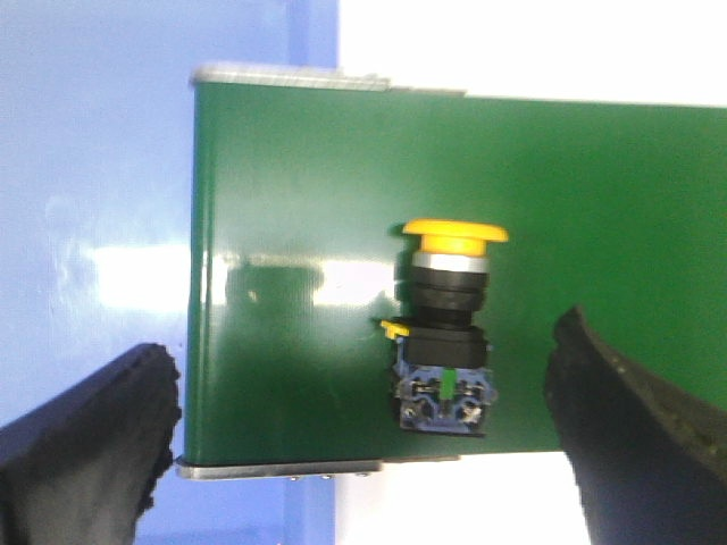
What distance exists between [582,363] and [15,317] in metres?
0.266

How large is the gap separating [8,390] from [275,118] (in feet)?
0.609

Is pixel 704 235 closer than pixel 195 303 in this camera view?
No

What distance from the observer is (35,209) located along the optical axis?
27.3 cm

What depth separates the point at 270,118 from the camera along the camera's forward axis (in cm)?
22.3

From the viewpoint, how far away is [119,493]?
0.306ft

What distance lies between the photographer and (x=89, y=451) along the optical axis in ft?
0.274

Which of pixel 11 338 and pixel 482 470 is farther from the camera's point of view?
pixel 482 470

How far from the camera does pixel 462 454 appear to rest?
0.232 m

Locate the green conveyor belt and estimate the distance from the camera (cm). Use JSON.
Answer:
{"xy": [297, 193], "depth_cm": 22.4}

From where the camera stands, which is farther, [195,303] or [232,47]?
[232,47]

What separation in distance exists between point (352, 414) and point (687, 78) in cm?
25.8

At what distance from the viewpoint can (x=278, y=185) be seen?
0.732 feet

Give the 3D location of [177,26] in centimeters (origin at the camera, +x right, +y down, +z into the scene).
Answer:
(-9.3, -11.0, 28.0)

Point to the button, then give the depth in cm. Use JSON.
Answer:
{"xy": [445, 329], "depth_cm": 20.5}

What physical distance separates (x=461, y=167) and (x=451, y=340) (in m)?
0.075

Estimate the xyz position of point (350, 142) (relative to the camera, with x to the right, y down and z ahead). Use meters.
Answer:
(-0.006, -0.043, 0.228)

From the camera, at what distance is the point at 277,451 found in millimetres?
220

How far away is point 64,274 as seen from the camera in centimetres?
27.3
